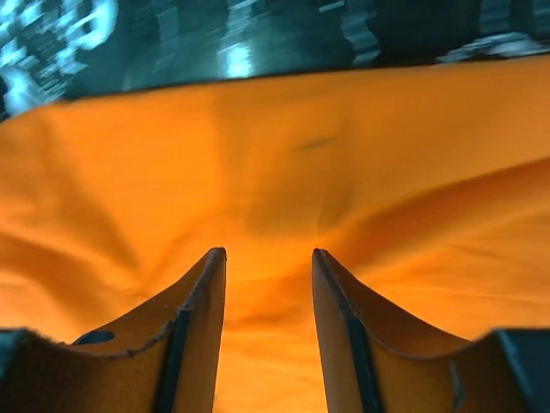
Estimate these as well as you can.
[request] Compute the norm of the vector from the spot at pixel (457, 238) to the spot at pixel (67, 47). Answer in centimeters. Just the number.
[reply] 16.6
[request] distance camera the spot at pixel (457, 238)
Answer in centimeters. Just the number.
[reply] 15.3
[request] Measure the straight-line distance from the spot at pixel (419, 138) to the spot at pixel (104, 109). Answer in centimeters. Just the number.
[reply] 12.1
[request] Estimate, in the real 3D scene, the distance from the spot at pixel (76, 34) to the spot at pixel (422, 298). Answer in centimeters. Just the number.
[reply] 17.2
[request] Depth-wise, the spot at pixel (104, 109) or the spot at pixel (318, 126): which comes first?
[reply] spot at pixel (318, 126)
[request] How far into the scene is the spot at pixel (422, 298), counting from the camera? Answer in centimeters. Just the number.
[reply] 17.2
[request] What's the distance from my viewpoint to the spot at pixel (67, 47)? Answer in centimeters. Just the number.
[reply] 16.3
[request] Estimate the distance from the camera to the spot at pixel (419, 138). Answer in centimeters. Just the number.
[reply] 14.0
